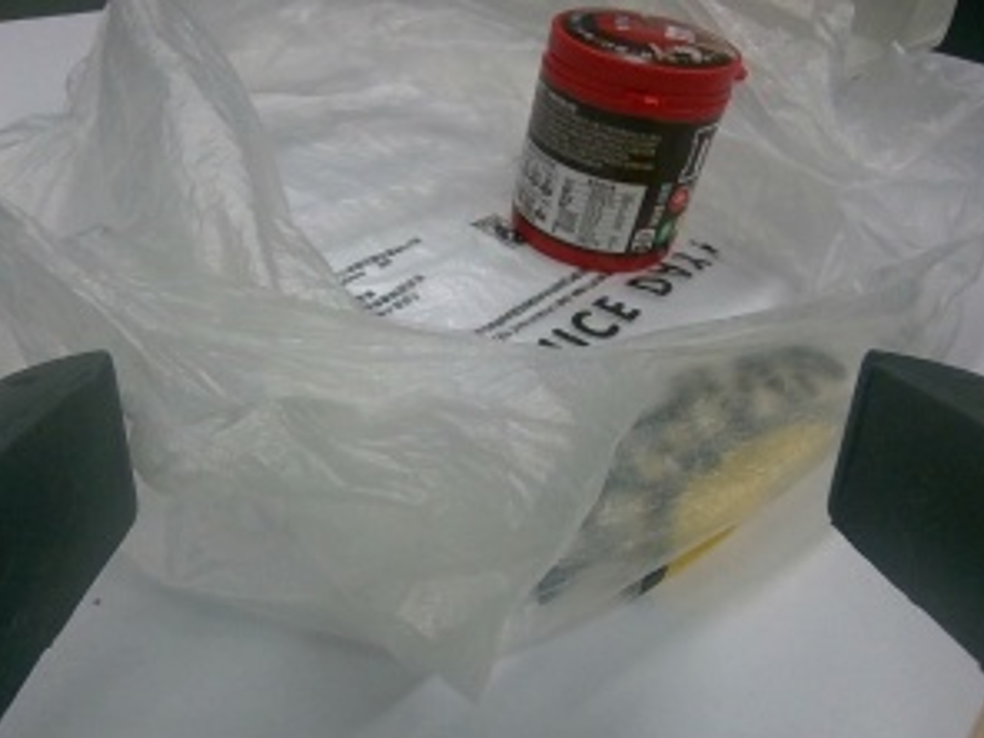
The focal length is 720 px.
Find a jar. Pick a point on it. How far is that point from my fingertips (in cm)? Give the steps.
Where the fingertips would meet: at (499, 412), depth ≈ 11.2 cm
Jar: at (626, 141), depth ≈ 23.3 cm
Forward = object depth - fingertip depth = 23.3 - 11.2 = 12.1 cm
Right of the fingertips ≈ 5.2 cm
Down from the fingertips ≈ -8.6 cm
Distance = sqrt(forward^2 + right^2 + down^2) = sqrt(12.1^2 + 5.2^2 + (-8.6)^2) = 15.7 cm
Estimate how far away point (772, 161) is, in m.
0.281
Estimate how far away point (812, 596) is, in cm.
17.5
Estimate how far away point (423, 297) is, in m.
0.241
